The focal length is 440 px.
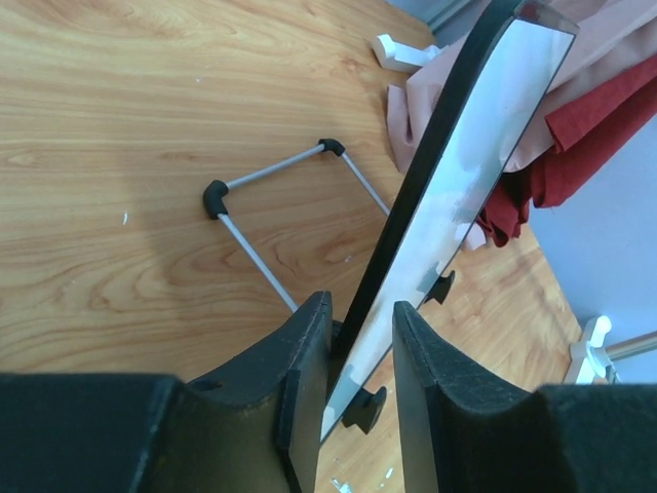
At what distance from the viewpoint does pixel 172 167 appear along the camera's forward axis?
26.0 cm

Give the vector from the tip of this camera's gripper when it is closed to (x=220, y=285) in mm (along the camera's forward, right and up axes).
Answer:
(101, -70, -1)

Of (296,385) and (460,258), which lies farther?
(460,258)

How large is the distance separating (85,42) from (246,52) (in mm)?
131

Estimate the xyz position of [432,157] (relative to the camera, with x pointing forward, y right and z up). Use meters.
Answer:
(0.104, 0.025, 0.021)

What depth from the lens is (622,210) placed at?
0.714m

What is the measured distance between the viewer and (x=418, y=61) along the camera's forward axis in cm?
59.1

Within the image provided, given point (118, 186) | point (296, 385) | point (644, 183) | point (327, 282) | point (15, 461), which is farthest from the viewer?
point (644, 183)

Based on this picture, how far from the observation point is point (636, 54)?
0.372 m

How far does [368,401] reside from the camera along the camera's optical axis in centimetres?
25.2

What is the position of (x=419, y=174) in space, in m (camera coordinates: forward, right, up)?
(0.106, 0.022, 0.018)

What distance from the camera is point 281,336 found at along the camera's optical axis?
10.4 centimetres

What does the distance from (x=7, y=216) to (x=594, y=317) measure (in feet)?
2.806

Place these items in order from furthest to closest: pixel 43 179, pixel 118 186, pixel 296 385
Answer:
1. pixel 118 186
2. pixel 43 179
3. pixel 296 385

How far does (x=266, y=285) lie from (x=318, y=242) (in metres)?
0.065

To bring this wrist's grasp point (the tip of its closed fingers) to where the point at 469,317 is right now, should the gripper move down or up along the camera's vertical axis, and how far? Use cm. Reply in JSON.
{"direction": "down", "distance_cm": 5.3}

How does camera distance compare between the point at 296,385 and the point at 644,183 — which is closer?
the point at 296,385

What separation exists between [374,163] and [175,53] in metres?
0.202

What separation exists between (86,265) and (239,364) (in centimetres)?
14.7

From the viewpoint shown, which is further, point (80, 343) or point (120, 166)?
point (120, 166)

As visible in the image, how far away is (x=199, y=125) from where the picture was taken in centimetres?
28.8

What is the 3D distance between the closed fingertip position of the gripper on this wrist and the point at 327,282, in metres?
0.165

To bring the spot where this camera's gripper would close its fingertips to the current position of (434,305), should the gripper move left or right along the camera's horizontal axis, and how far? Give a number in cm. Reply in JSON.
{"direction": "right", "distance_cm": 8.8}

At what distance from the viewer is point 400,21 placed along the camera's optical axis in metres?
0.682

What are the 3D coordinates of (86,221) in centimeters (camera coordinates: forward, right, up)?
(21.2, -11.1, 1.2)

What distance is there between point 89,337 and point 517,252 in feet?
1.928

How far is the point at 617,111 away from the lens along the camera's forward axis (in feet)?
1.338
